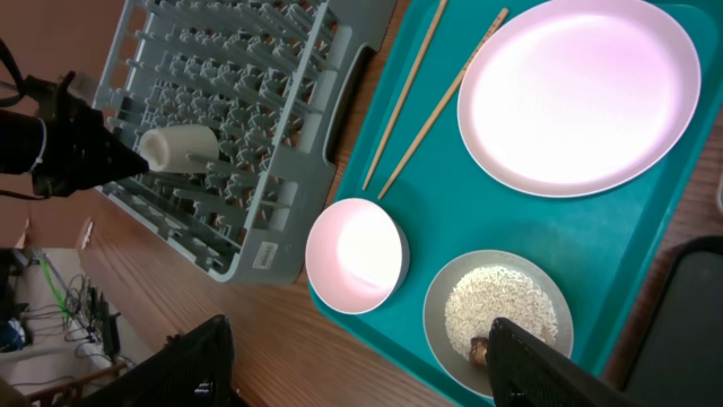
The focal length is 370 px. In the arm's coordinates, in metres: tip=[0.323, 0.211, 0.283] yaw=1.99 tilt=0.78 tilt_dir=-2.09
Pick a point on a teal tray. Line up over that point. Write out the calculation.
Teal tray: at (591, 236)
Where the gripper would land: (514, 286)
Offset right in the picture ≈ 0.064 m
Offset up in the picture ≈ 0.044 m
Picture right, in the arm's axes = (cos(yaw), sin(yaw)) = (cos(1.99), sin(1.99)) = (-0.407, 0.913)
Picture up, in the arm's axes = (-sin(yaw), cos(yaw)) = (-0.913, -0.407)
Move = offset right × picture right + offset up × picture up = 0.064 × (-0.407, 0.913) + 0.044 × (-0.913, -0.407) = (-0.066, 0.041) m
Goal = tip + move = (0.323, 0.211) + (-0.066, 0.041) = (0.257, 0.252) m
Distance to move = √((-0.066)² + 0.041²) = 0.078 m
Lined up already (within 0.02 m)? 0.078 ≥ 0.02, so no
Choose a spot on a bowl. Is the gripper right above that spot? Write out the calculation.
Bowl: at (357, 247)
Where the gripper would land: (514, 286)
Offset right in the picture ≈ -0.167 m
Offset up in the picture ≈ 0.040 m
Picture right, in the arm's axes = (cos(yaw), sin(yaw)) = (cos(1.99), sin(1.99)) = (-0.407, 0.913)
Picture up, in the arm's axes = (-sin(yaw), cos(yaw)) = (-0.913, -0.407)
Move = offset right × picture right + offset up × picture up = -0.167 × (-0.407, 0.913) + 0.040 × (-0.913, -0.407) = (0.031, -0.169) m
Goal = tip + move = (0.323, 0.211) + (0.031, -0.169) = (0.354, 0.042) m
Distance to move = √(0.031² + (-0.169)²) = 0.172 m
Lined up (within 0.02 m)? 0.172 ≥ 0.02, so no
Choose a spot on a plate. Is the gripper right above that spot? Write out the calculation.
Plate: at (581, 89)
Where the gripper would land: (514, 286)
Offset right in the picture ≈ 0.069 m
Offset up in the picture ≈ 0.176 m
Picture right, in the arm's axes = (cos(yaw), sin(yaw)) = (cos(1.99), sin(1.99)) = (-0.407, 0.913)
Picture up, in the arm's axes = (-sin(yaw), cos(yaw)) = (-0.913, -0.407)
Move = offset right × picture right + offset up × picture up = 0.069 × (-0.407, 0.913) + 0.176 × (-0.913, -0.407) = (-0.189, -0.009) m
Goal = tip + move = (0.323, 0.211) + (-0.189, -0.009) = (0.134, 0.202) m
Distance to move = √((-0.189)² + (-0.009)²) = 0.189 m
Lined up (within 0.02 m)? 0.189 ≥ 0.02, so no
